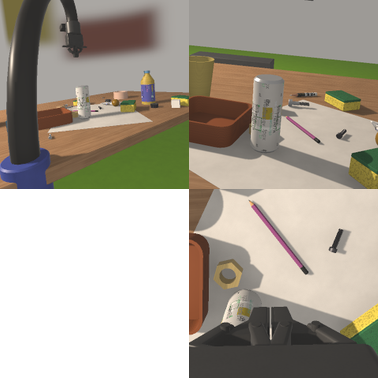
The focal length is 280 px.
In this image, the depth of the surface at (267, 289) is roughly 18 in.
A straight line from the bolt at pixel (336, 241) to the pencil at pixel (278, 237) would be 3 in long.
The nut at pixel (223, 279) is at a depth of 17 in.
